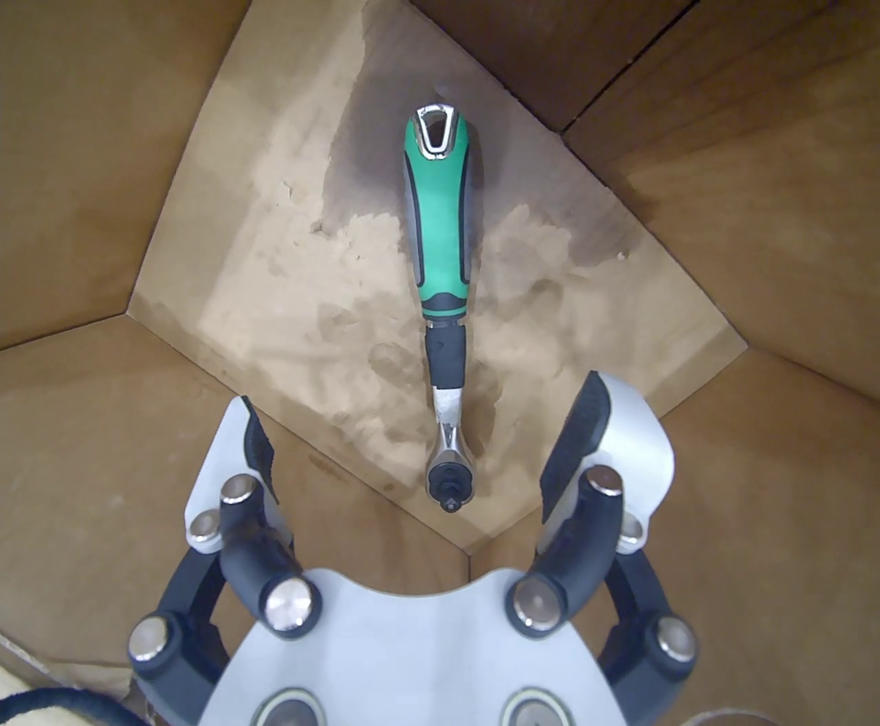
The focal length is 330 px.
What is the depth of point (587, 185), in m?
0.144
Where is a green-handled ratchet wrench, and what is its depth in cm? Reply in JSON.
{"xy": [435, 147], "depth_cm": 12.5}
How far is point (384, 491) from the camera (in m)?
0.226
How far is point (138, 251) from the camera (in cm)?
17.5
